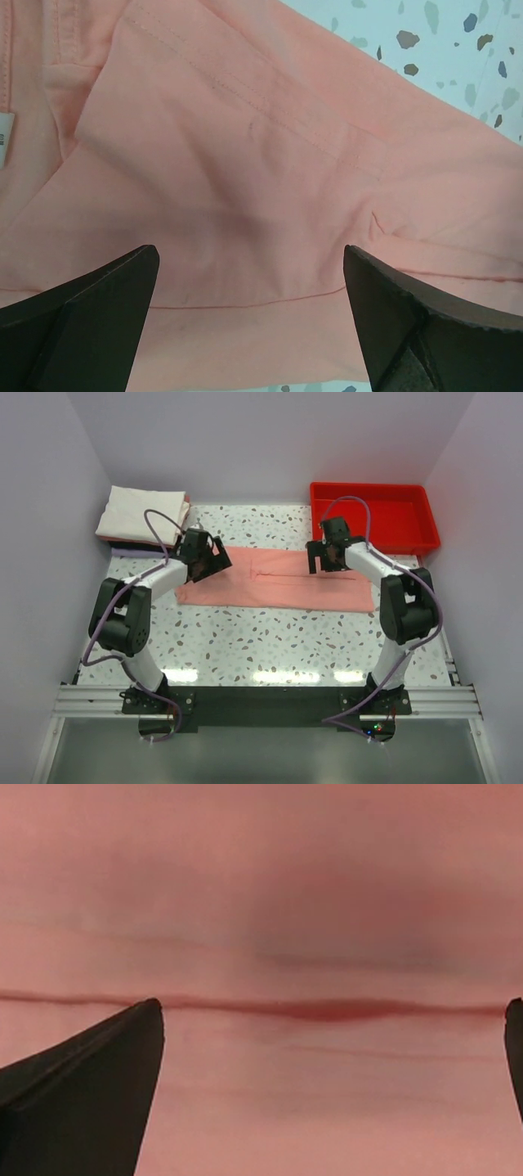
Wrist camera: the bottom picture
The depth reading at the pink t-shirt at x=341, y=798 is 17cm.
